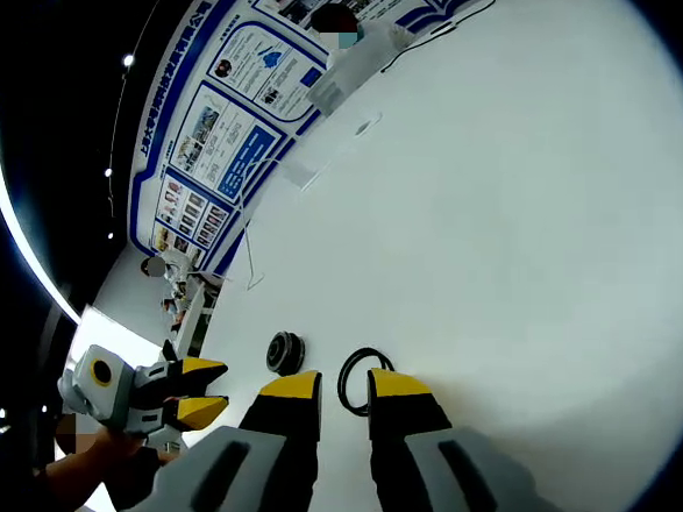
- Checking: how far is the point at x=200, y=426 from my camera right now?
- 14.2 centimeters.
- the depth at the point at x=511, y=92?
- 15.2 centimeters.
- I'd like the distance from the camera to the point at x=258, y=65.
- 154.5 centimeters.
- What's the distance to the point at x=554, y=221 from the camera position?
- 9.2 centimeters.
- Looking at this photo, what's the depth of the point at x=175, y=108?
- 175.3 centimeters.
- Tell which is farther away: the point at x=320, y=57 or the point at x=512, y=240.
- The point at x=320, y=57.
